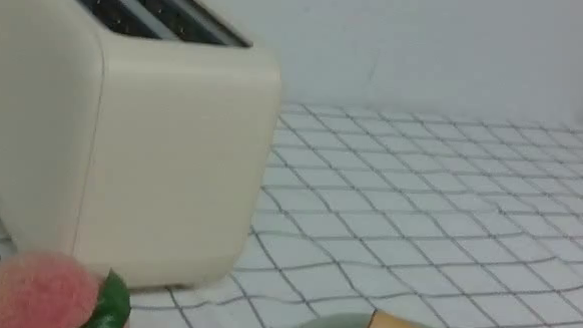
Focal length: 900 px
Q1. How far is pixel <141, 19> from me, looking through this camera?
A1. 0.507 m.

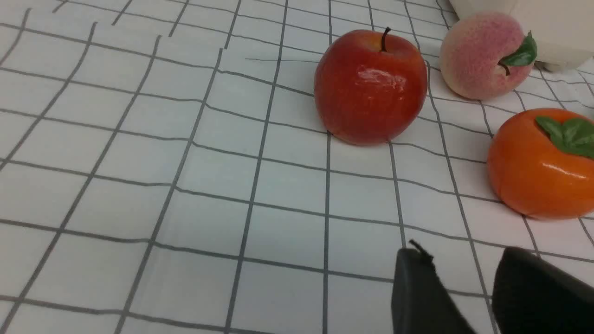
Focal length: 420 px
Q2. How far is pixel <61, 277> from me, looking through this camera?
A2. 0.196 m.

